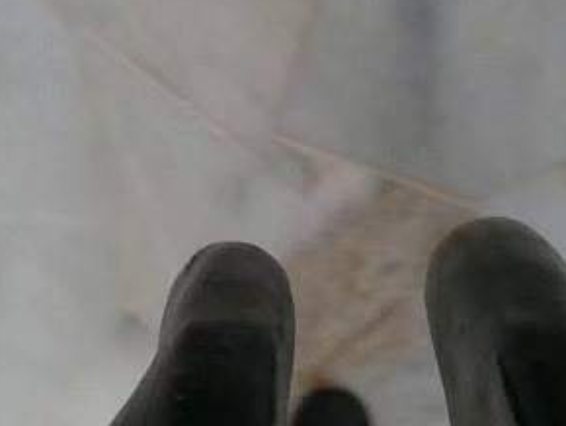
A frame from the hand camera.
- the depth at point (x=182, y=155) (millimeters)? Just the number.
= 629
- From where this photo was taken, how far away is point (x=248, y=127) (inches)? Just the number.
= 24.8
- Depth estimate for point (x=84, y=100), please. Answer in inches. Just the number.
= 24.8
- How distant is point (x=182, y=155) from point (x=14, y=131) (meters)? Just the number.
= 0.132
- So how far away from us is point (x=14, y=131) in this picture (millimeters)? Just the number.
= 629
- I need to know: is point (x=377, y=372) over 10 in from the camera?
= yes
